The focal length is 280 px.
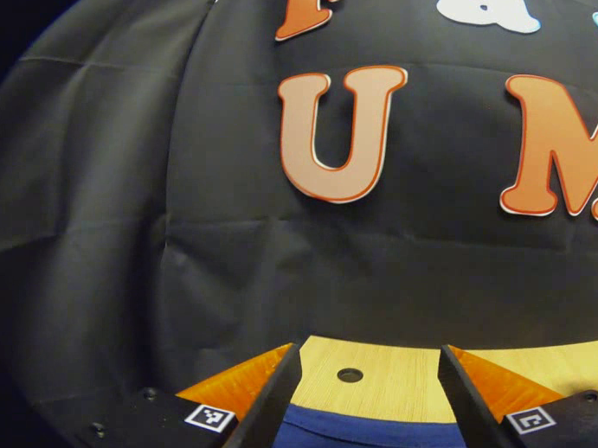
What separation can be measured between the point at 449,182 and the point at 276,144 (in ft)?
1.25

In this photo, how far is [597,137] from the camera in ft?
0.87

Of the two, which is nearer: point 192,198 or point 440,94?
point 440,94

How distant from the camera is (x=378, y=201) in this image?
0.53 meters

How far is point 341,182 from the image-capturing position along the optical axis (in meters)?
0.54

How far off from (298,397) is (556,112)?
2.614ft

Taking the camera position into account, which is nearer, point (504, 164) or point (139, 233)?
point (504, 164)

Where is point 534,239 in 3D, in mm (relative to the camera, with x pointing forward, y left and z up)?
(395, -451, -30)

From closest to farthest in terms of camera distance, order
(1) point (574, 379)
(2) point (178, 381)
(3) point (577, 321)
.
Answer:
1. (1) point (574, 379)
2. (3) point (577, 321)
3. (2) point (178, 381)

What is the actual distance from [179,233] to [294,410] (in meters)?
0.54

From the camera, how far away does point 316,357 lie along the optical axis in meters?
0.58

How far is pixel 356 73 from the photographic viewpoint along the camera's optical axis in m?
0.48

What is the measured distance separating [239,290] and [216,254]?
0.12 meters

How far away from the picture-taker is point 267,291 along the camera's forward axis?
0.69m

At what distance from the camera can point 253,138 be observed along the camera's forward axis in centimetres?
61.8

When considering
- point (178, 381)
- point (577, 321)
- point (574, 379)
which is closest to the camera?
point (574, 379)

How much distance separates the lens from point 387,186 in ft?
1.68

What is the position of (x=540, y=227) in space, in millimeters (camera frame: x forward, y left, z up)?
(383, -457, -3)

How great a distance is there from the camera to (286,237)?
64.5 cm

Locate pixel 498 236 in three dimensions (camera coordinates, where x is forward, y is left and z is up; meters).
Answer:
(0.430, -0.379, -0.025)

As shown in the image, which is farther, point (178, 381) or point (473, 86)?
point (178, 381)

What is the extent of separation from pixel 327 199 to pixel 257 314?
0.40 meters

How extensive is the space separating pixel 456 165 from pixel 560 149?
0.22m
